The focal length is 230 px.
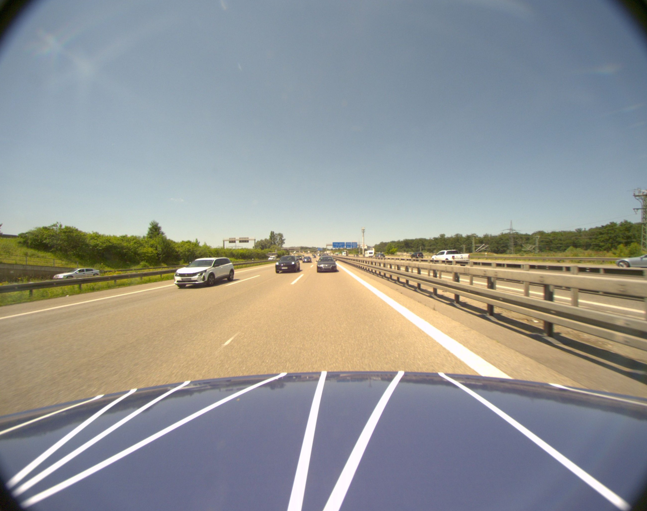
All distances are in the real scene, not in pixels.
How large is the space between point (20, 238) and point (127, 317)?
45.0 m

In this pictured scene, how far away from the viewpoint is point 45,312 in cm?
795

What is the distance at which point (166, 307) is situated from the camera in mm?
8171

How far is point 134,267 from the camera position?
1634 inches

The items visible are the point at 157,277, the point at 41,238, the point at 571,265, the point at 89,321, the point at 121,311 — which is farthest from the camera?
the point at 41,238

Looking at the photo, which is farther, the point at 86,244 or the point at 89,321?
the point at 86,244

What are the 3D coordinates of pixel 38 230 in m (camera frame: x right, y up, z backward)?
(-41.36, 3.63, -33.32)

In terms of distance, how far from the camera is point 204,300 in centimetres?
925

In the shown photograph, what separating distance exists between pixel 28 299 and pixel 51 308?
10.1 feet

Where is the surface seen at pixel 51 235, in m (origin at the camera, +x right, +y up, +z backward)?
(-38.37, 2.86, -32.45)

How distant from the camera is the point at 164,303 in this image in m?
9.01

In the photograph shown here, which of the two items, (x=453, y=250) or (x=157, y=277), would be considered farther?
(x=453, y=250)

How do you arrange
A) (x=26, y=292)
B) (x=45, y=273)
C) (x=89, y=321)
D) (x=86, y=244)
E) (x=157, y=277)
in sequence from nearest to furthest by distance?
(x=89, y=321) → (x=26, y=292) → (x=157, y=277) → (x=45, y=273) → (x=86, y=244)

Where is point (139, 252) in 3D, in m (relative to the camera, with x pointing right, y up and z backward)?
(-35.93, 0.48, -44.73)

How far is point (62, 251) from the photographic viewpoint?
35230 mm

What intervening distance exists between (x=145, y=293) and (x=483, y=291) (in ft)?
52.0

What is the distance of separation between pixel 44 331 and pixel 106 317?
1341 mm

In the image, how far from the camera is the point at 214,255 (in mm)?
64177

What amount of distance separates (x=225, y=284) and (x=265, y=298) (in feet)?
21.9

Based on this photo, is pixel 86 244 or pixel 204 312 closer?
pixel 204 312

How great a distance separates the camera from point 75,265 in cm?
3295

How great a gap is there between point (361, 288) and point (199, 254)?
59.2 meters

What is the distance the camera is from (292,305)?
767cm
